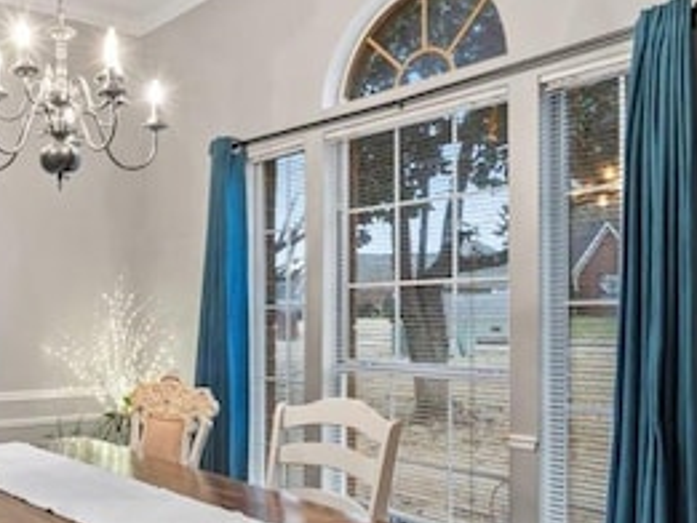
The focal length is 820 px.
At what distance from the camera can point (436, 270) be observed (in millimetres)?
3445

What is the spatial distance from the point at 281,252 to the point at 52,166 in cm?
186

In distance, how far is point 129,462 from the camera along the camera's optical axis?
8.65 ft

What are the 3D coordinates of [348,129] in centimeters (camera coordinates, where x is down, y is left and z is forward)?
(-57, 3, 369)

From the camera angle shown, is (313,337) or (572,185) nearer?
(572,185)

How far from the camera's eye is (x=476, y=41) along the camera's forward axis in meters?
3.36

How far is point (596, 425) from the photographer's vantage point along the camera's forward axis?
9.69ft

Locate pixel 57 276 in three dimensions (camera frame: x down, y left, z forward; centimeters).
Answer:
(8, 164, 439)

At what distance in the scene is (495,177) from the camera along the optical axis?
327 cm

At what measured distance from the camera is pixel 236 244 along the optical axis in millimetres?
4053

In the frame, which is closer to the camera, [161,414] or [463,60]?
[161,414]

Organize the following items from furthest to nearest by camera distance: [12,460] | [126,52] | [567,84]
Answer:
1. [126,52]
2. [567,84]
3. [12,460]

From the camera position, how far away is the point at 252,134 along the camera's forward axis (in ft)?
13.4

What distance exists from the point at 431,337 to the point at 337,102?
1.13m

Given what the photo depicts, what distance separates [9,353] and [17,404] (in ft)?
0.92

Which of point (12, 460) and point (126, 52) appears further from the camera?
point (126, 52)

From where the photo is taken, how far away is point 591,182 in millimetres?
3029

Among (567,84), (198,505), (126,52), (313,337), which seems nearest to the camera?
(198,505)

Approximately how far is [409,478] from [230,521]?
162 cm

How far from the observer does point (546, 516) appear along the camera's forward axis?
2985 millimetres

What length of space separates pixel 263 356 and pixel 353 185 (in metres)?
1.01

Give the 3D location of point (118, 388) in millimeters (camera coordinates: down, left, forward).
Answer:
(705, 1274, 4352)

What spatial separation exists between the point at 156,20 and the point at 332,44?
150 centimetres
